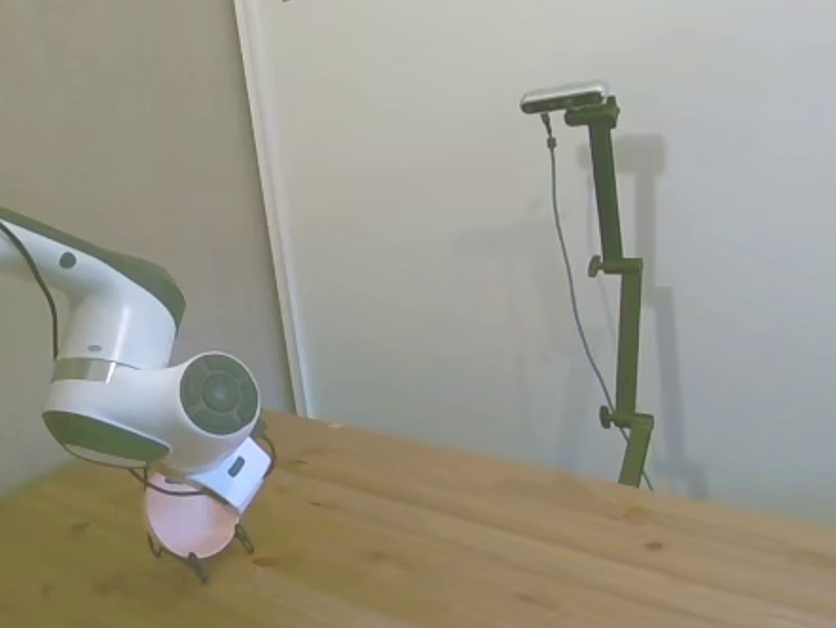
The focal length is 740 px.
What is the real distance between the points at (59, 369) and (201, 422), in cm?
13.5
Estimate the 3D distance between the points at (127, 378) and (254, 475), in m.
0.20
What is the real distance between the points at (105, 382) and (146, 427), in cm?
5.1
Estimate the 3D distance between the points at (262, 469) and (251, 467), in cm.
1.3
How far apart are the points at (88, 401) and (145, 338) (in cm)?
7.2
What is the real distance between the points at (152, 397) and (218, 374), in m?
0.06
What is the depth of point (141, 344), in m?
0.64
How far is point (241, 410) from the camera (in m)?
0.61
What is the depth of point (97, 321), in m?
0.63
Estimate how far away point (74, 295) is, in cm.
65.3
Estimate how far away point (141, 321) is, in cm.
64.2
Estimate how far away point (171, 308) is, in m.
0.67
